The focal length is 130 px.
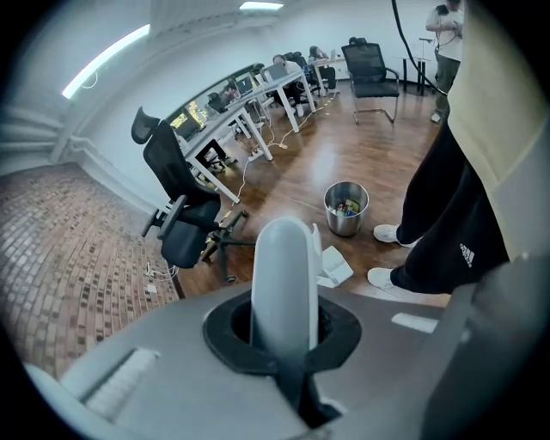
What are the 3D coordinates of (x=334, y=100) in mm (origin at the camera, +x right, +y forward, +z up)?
(1114, 1902, 2250)

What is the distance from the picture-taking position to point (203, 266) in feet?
4.04

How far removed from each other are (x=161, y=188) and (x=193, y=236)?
2.65 metres

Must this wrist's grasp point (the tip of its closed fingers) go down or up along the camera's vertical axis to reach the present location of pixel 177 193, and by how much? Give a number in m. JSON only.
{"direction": "up", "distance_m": 0.214}

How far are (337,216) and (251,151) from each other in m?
1.87

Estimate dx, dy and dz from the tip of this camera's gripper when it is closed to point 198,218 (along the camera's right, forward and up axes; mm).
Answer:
(-434, 523, 36)

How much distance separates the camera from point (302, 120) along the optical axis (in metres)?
1.87

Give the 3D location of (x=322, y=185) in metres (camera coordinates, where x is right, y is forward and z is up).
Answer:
(0.402, 1.102, 0.269)

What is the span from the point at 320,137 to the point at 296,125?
45.6 centimetres

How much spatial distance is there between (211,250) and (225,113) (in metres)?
1.41

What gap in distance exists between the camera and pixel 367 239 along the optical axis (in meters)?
0.75

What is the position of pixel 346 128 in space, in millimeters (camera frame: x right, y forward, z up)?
(878, 1348, 1105)

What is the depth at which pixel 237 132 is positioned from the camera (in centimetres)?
269.4

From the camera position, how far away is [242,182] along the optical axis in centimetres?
163.7

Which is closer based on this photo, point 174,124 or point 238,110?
point 238,110

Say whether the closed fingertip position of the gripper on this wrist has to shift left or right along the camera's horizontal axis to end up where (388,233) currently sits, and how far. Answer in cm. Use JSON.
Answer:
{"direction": "right", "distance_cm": 67.8}

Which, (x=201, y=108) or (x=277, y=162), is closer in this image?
(x=277, y=162)

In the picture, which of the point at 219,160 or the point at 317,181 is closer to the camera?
the point at 317,181

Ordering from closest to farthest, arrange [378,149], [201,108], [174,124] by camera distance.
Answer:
1. [378,149]
2. [174,124]
3. [201,108]

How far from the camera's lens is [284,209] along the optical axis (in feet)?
3.78

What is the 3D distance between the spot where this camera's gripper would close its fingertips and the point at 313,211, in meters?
0.95

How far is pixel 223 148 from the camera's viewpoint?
2.72 m

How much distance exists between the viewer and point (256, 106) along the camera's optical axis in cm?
225.6

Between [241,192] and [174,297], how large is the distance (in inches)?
55.85

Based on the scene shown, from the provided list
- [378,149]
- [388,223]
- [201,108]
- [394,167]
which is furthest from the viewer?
[201,108]

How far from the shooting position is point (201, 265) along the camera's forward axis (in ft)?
4.10

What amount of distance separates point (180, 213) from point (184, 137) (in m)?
1.50
